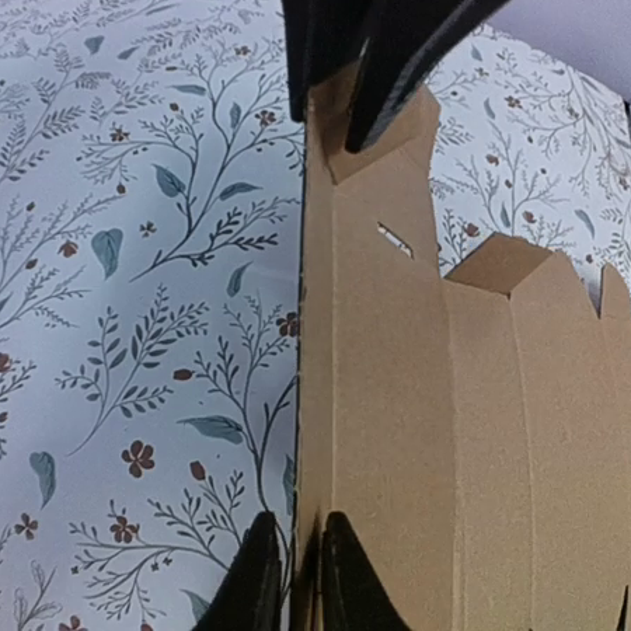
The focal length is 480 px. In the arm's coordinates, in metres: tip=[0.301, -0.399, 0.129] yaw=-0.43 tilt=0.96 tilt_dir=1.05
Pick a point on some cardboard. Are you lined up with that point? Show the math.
Cardboard: at (477, 426)
Going straight down, the gripper lands at: (264, 534)
Error right in the picture ~ 0.101 m
Error up in the picture ~ 0.050 m
Picture right, in the arm's axes = (cos(yaw), sin(yaw)) = (cos(-0.43), sin(-0.43)) = (0.909, -0.417)
Picture up, in the arm's axes = (-sin(yaw), cos(yaw)) = (0.417, 0.909)
Move = error right * picture right + error up * picture up = 0.101 * (0.909, -0.417) + 0.050 * (0.417, 0.909) = (0.113, 0.003) m
Target = tip + move = (0.301, -0.399) + (0.113, 0.003) = (0.414, -0.396) m
Distance to move = sqrt(0.113**2 + 0.003**2) = 0.113 m
Lined up (within 0.02 m)? 0.113 >= 0.02, so no
